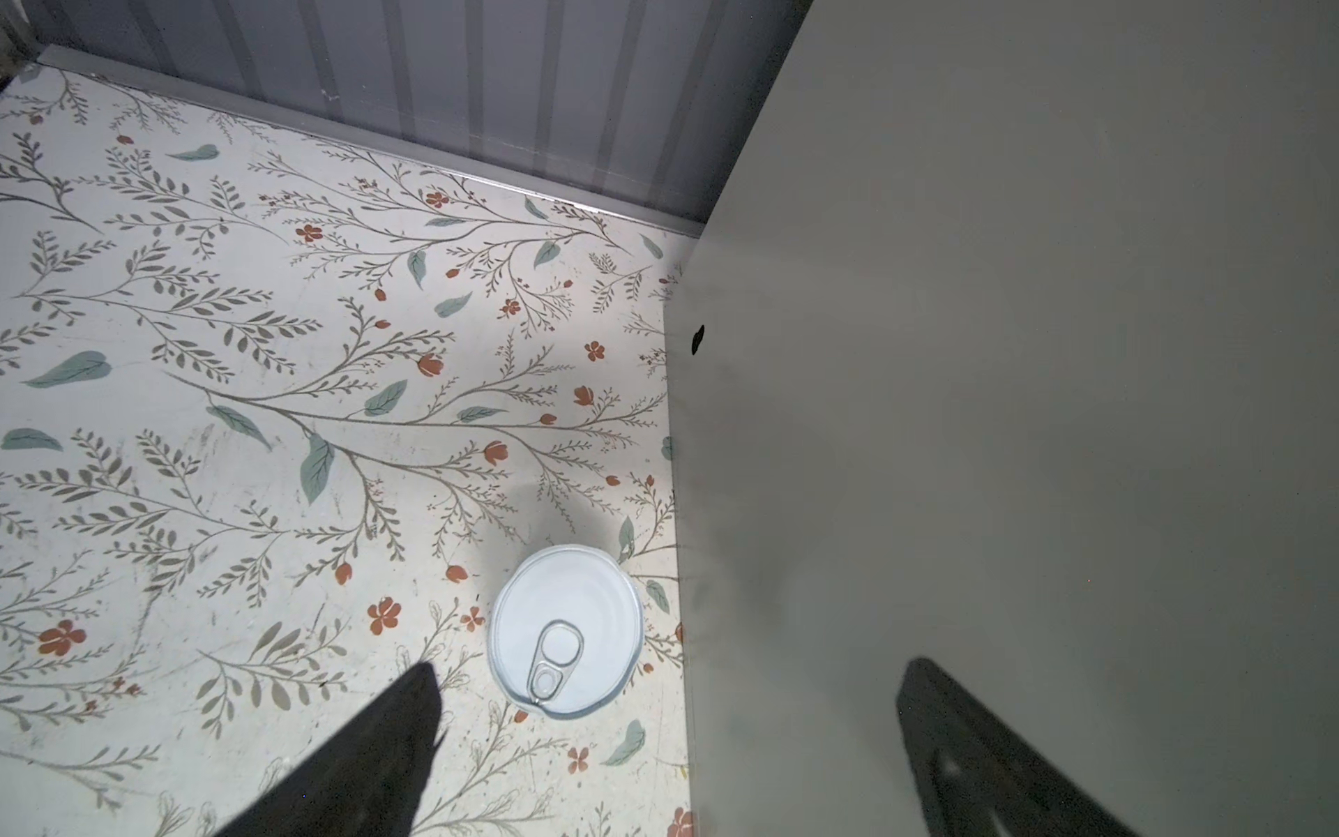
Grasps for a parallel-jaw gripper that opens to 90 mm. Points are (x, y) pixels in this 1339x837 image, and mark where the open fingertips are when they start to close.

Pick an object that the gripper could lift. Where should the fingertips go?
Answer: [[525, 552], [601, 717]]

